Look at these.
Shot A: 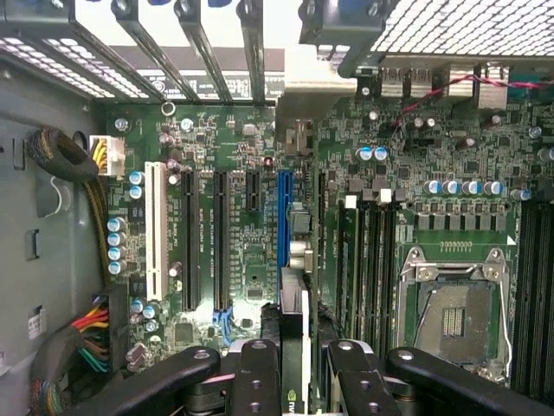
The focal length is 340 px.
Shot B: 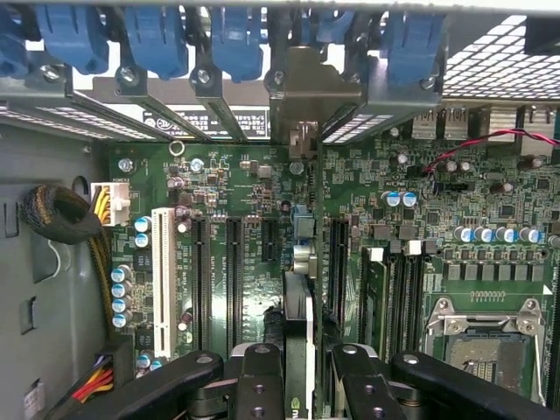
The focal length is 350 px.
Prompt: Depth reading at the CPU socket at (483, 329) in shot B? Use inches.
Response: ~8.4 inches

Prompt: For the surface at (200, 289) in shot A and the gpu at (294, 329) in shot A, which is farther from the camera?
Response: the surface at (200, 289) in shot A

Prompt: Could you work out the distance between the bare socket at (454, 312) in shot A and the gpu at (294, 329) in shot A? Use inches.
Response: ~6.1 inches

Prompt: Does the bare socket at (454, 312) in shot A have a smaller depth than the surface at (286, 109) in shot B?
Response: nope

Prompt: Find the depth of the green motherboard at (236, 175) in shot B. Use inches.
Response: ~8.0 inches

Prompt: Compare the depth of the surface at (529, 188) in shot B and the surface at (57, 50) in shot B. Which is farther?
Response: the surface at (529, 188) in shot B

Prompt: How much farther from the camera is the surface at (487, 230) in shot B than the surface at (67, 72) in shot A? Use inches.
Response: 1.7 inches

